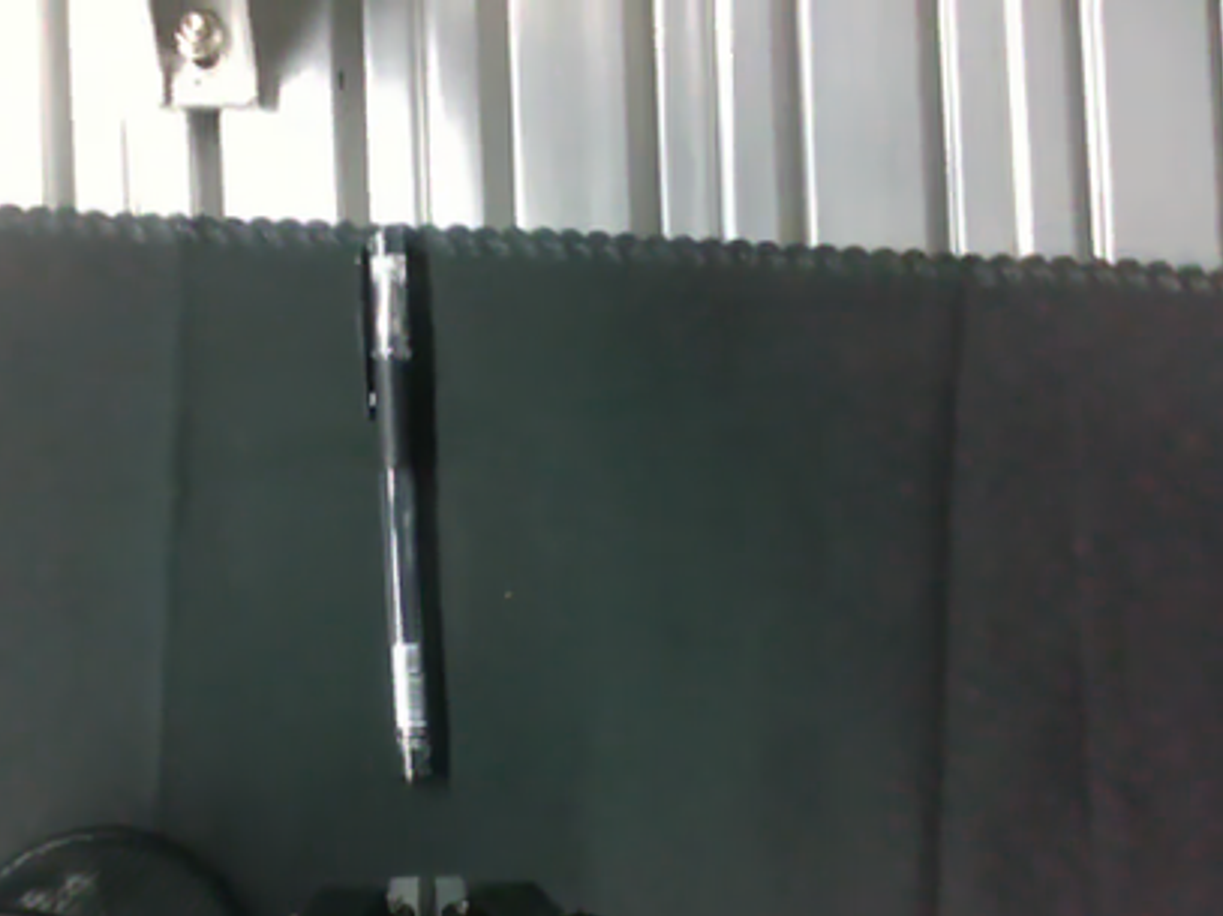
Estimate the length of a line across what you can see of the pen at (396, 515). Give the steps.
Actual size ≈ 14.7 cm
Edge pixels: (383, 232), (409, 781)
Apparent size = √((409 - 383)² + (781 - 232)²) = 550 px
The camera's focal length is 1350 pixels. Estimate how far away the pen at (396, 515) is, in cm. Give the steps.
Depth = focal length · actual size / apparent size = 1350 · 14.7 / 550 = 36.1 cm
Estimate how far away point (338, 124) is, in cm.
37.1
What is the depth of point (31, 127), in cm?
37.1
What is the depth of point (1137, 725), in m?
0.362
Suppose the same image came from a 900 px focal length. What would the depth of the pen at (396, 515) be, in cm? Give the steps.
Depth = focal length · actual size / apparent size = 900 · 14.7 / 550 = 24.1 cm
